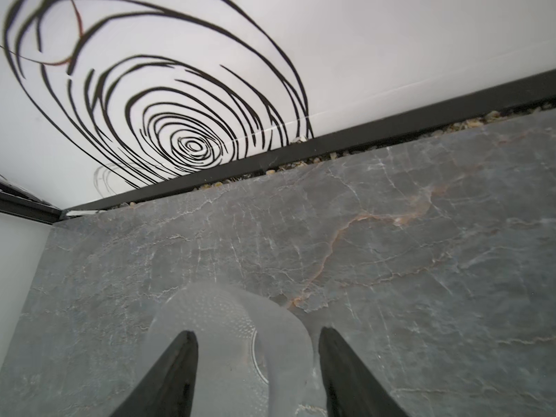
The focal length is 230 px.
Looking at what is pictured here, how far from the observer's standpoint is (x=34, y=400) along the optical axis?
0.284 meters

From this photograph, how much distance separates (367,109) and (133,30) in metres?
0.209

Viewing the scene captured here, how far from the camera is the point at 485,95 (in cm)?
20.3

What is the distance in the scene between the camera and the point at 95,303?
0.295 metres

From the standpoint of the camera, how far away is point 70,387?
265 millimetres

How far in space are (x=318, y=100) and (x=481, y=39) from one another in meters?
0.115

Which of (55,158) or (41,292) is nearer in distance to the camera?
(55,158)

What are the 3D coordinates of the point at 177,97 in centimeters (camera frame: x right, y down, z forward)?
(-10.2, -10.5, 22.6)

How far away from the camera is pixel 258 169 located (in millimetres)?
263

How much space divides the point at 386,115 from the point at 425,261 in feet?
0.437

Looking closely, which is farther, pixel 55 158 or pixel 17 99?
pixel 55 158

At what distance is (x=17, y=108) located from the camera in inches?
9.55

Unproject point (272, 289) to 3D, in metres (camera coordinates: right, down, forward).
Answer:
(-0.006, 0.066, 0.202)

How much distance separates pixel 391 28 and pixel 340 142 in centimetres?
8.9

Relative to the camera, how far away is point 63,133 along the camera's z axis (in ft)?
0.913

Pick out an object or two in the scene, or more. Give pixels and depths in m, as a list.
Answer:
- back wall (364,54): 0.186 m

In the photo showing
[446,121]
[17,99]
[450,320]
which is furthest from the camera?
[17,99]

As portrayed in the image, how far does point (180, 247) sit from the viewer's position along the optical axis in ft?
0.861
